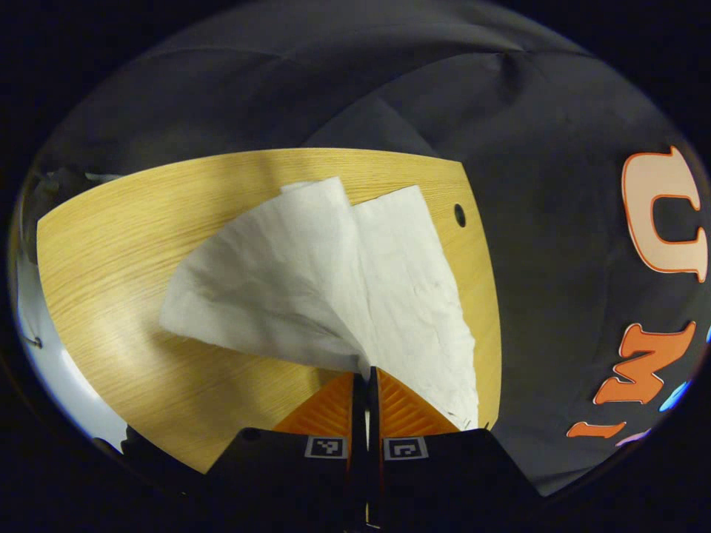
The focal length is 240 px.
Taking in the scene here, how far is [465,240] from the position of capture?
0.487 m

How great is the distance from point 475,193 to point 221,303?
2.012 ft

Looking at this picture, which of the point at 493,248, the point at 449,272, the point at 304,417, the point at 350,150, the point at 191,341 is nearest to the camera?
the point at 304,417

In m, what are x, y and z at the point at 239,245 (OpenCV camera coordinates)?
(-0.099, -0.021, 0.184)

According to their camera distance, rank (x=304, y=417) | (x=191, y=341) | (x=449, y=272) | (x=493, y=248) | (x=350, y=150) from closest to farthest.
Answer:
(x=304, y=417)
(x=191, y=341)
(x=350, y=150)
(x=449, y=272)
(x=493, y=248)

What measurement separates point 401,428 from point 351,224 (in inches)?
8.81

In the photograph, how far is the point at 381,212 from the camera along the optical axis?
0.311 meters

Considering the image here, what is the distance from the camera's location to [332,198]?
0.246 m

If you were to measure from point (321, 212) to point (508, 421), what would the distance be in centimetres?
109.8

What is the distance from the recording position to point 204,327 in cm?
15.1

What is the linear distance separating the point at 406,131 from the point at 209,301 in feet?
1.961

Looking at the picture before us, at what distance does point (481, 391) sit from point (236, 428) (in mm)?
618

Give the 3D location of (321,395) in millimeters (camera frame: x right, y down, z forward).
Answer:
(-18, 74, 103)

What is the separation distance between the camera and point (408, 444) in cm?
5.8

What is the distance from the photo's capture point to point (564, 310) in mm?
414

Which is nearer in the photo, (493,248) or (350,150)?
(350,150)

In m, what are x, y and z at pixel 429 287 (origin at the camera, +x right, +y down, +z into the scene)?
(0.115, 0.037, 0.356)

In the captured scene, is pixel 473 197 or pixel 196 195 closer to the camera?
pixel 196 195

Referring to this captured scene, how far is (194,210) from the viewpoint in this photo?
0.554 ft

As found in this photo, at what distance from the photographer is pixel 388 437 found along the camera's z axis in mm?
67

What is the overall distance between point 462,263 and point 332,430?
1.521 ft

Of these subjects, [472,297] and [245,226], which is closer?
[245,226]

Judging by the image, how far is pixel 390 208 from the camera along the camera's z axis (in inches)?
12.81
